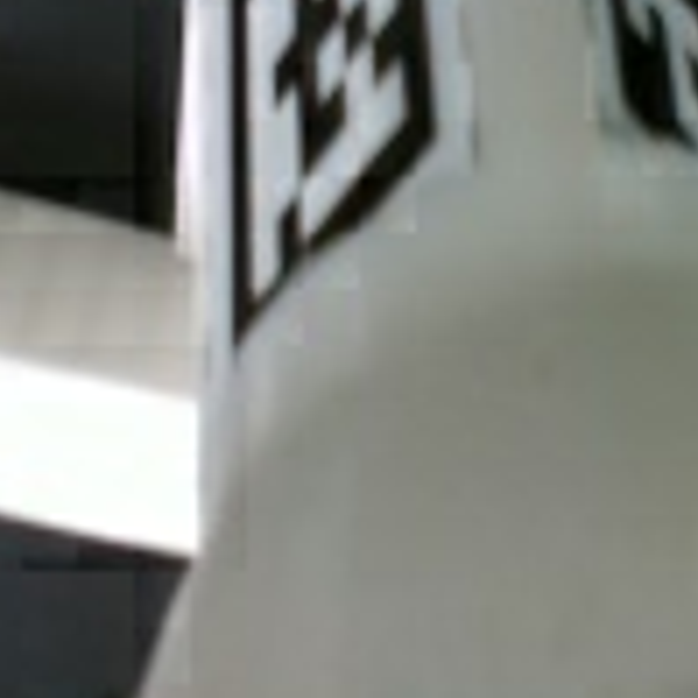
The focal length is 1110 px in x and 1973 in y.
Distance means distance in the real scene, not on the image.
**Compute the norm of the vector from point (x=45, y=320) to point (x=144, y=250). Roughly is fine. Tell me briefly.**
Just about 2 cm.

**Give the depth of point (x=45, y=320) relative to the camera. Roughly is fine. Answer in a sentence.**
Its depth is about 21 cm.

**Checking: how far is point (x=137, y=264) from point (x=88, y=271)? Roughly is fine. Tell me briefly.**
Roughly 1 cm in a straight line.

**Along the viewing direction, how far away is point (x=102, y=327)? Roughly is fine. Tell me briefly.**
Around 21 cm.

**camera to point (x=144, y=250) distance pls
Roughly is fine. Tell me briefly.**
Around 23 cm.

